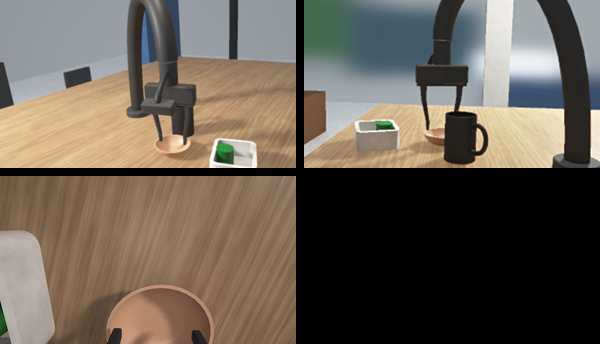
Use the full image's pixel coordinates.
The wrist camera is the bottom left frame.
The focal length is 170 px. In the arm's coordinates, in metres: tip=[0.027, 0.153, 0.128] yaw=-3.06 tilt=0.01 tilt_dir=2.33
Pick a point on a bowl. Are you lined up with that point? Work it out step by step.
Bowl: pixel (160, 316)
Going straight down, the gripper lands at: (154, 314)
Offset right in the picture ≈ 0.006 m
Offset up in the picture ≈ -0.002 m
Picture right, in the arm's axes = (cos(yaw), sin(yaw)) = (cos(-3.06), sin(-3.06)) = (-0.997, -0.082)
Picture up, in the arm's axes = (-sin(yaw), cos(yaw)) = (0.082, -0.997)
Move = offset right * picture right + offset up * picture up = 0.006 * (-0.997, -0.082) + (-0.002) * (0.082, -0.997) = (-0.006, 0.002) m
New position = tip + move = (0.027, 0.153) + (-0.006, 0.002) = (0.021, 0.155) m
Length of the move = sqrt((-0.006)^2 + 0.002^2) = 0.006 m
Lined up (within 0.02 m)? 0.006 < 0.02, so yes
